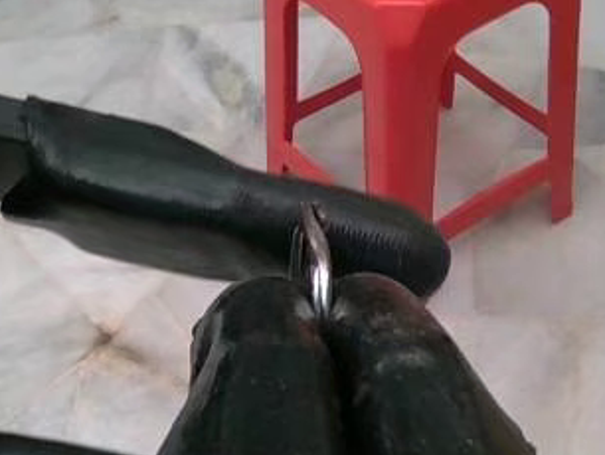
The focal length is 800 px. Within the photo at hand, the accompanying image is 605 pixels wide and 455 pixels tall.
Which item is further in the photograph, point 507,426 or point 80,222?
point 80,222

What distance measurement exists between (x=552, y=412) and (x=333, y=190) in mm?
871

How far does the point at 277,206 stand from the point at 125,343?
968 millimetres

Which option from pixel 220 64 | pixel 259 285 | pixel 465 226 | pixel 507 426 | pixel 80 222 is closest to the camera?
pixel 507 426

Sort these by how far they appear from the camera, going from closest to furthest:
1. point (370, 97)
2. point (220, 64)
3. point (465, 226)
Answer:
point (370, 97) < point (465, 226) < point (220, 64)

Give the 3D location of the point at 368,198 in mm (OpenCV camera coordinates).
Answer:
(10, -4, 118)

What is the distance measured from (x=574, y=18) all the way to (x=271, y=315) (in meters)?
0.895

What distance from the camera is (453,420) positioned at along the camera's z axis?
64 millimetres

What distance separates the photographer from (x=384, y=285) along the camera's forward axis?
0.328 feet

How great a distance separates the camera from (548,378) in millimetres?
940

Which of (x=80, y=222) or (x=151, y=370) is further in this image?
(x=151, y=370)

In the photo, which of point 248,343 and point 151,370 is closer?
point 248,343

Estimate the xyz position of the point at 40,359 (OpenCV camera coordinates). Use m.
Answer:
(-0.348, 0.175, 1.044)

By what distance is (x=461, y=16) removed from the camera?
79.7 cm

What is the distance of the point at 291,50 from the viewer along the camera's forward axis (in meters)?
1.008

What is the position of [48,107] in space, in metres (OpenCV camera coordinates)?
(-0.041, -0.019, 0.128)

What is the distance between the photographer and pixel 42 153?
0.409 feet

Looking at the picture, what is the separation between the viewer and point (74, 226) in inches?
5.08

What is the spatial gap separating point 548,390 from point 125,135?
892 mm

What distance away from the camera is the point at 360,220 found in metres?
0.113

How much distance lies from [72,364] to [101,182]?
967 mm

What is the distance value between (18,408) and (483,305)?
2.001 ft

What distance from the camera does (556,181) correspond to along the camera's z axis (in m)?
1.033
